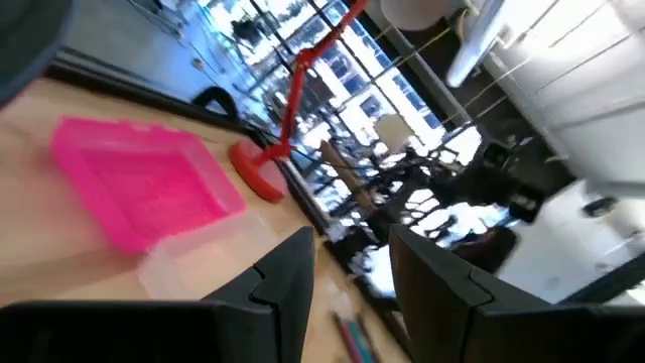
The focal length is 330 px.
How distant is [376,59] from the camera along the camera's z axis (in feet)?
13.009

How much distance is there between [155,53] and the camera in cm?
299.5

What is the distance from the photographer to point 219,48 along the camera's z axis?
4428mm

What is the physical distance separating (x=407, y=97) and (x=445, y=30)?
35.76 inches

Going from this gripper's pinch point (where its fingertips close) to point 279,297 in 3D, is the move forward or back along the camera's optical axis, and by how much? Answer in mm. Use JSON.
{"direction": "back", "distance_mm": 48}

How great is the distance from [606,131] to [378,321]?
362.2cm

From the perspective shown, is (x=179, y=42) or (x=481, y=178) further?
(x=179, y=42)

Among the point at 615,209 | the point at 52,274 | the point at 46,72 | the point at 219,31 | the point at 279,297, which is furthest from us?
the point at 219,31

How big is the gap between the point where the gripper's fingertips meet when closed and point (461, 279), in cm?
4.5

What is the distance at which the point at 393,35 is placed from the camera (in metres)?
4.018

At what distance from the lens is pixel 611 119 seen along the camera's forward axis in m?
3.005

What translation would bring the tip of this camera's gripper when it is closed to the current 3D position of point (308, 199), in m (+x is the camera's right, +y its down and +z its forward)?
(-0.051, 0.018, 0.726)

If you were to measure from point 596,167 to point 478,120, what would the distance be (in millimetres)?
1305

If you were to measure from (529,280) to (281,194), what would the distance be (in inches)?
159.80

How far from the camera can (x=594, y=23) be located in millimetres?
2635

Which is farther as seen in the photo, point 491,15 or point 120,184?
point 491,15

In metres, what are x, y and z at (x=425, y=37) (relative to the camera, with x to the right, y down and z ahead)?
(1.229, -1.785, 3.950)

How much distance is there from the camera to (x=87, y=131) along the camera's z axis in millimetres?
302

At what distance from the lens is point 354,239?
77.9 cm

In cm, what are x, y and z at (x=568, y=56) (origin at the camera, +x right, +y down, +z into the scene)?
(226.7, -118.5, 299.7)

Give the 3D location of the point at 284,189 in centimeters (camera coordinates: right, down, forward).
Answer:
(-8.4, 0.9, 68.7)

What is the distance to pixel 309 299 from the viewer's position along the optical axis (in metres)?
0.094

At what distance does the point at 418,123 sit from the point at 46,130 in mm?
3962

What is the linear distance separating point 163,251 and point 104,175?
0.089 m

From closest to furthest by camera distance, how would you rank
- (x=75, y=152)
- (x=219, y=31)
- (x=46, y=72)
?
(x=75, y=152) < (x=46, y=72) < (x=219, y=31)

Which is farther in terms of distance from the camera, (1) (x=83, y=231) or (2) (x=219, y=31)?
(2) (x=219, y=31)

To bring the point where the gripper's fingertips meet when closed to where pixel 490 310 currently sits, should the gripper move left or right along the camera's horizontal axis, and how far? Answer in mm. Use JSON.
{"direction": "right", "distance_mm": 19}
